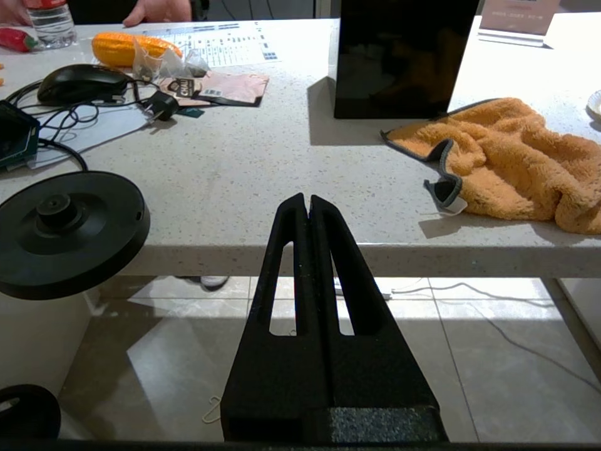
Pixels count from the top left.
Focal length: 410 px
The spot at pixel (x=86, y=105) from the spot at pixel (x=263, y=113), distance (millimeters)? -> roughly 229 millimeters
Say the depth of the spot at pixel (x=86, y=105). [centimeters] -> roughly 50.5 centimeters
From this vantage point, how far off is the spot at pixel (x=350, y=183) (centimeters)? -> roughly 40.0 centimeters
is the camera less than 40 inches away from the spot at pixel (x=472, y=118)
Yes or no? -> yes
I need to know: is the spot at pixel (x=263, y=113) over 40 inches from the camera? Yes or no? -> no
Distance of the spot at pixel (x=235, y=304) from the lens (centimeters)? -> roughly 136.2 centimeters
